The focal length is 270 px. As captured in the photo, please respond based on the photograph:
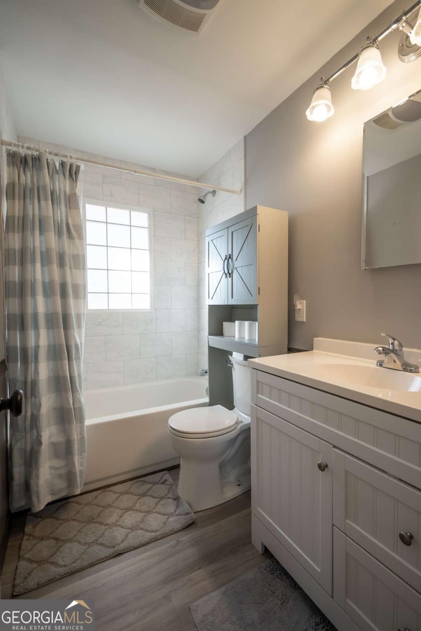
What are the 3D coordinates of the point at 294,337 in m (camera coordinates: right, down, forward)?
(0.54, 0.14, 1.76)

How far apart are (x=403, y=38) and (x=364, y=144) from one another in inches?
14.3

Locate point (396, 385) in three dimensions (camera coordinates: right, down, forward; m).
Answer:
(0.75, 0.28, 1.09)

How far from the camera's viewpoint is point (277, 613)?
1.04 meters

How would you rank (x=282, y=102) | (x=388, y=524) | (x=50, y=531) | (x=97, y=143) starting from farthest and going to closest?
(x=97, y=143), (x=282, y=102), (x=50, y=531), (x=388, y=524)

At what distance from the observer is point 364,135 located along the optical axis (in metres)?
1.31

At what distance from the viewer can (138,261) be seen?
279 cm

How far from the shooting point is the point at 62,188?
1.63m

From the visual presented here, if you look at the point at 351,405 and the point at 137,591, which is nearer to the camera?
the point at 351,405

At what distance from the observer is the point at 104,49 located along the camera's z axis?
1.44m

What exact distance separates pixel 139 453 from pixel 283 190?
2.05 m

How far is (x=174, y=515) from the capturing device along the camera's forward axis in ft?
5.01

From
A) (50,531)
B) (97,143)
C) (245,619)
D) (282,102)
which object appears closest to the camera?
(245,619)

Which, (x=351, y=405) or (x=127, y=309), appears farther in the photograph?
(x=127, y=309)

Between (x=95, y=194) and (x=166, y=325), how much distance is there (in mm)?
1423

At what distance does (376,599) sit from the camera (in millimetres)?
786

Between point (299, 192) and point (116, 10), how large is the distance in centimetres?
126

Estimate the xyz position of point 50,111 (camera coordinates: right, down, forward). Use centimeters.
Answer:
(-114, -145, 193)

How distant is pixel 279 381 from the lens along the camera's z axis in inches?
44.4

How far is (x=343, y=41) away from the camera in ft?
4.53

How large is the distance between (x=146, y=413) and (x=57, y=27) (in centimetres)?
218

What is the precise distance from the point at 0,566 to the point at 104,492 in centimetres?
59

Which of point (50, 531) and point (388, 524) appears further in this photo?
point (50, 531)
